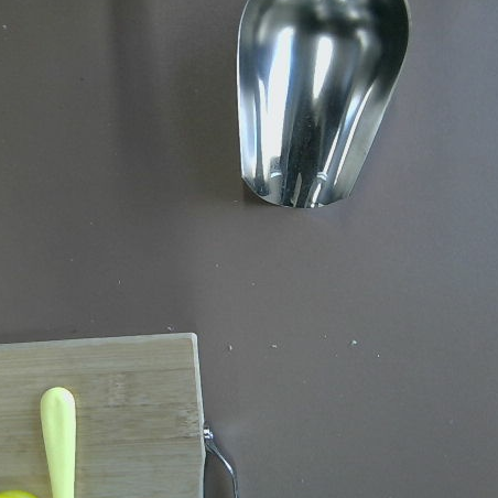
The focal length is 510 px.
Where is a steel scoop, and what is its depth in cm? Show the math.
Pixel: (323, 42)
Edge pixels: (238, 93), (391, 93)
Size in the image = 391 - 238 = 153 px
Actual size ~ 9.0 cm
Distance = focal length * actual size / size in the image = 510 * 9.0 / 153 = 30.0 cm
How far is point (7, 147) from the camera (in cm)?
34.9
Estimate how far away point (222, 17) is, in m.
0.335
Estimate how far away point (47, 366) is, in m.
0.334
